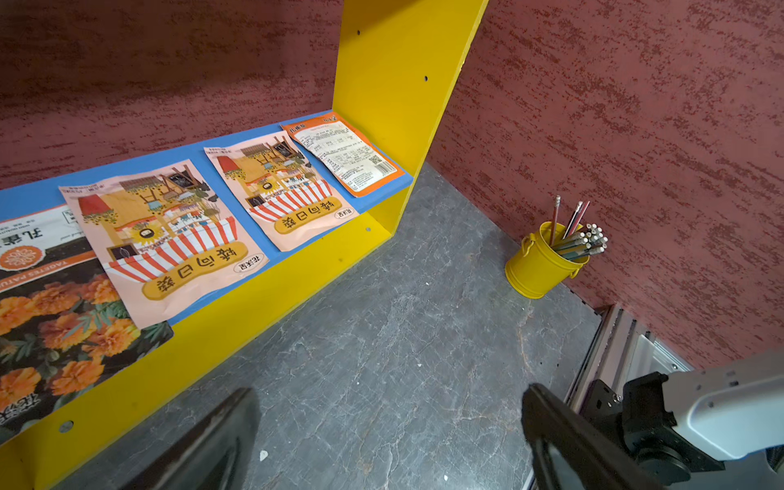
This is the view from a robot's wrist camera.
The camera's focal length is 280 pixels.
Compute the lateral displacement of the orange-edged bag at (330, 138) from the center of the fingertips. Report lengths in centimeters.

9 left

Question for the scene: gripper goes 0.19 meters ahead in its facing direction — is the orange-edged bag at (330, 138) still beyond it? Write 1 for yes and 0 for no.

1

